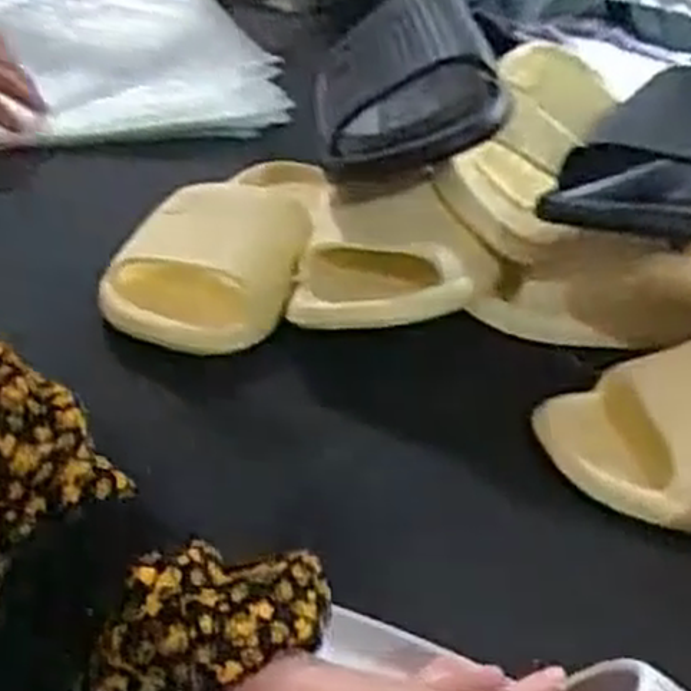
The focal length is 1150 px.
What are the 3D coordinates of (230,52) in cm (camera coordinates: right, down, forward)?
(-10.3, -26.0, 103.1)

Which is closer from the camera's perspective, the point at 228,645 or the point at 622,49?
the point at 228,645

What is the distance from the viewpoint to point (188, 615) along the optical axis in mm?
323

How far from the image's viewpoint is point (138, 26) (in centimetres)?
111.5

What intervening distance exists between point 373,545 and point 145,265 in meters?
0.216

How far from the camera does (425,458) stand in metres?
0.591

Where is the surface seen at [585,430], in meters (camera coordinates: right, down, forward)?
(0.124, 0.044, 0.603)

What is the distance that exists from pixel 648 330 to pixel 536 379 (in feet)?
0.279

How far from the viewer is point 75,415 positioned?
1.207 ft

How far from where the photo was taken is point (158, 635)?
1.063 feet

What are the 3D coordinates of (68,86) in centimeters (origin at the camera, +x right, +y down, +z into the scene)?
(-22.7, -21.2, 94.3)

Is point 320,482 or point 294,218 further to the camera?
point 294,218

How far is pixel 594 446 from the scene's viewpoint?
593mm

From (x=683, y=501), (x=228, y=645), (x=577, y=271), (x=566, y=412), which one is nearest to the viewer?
(x=228, y=645)

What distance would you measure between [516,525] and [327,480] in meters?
0.099

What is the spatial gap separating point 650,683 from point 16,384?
0.766 feet

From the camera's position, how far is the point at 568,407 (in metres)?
0.621

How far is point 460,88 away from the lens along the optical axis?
2.129 feet

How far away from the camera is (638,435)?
1.923 ft

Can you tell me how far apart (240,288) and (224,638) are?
1.212ft

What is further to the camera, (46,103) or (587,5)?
(587,5)

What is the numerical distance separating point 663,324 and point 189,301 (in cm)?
27.7

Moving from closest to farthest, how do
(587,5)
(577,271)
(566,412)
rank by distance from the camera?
1. (566,412)
2. (577,271)
3. (587,5)
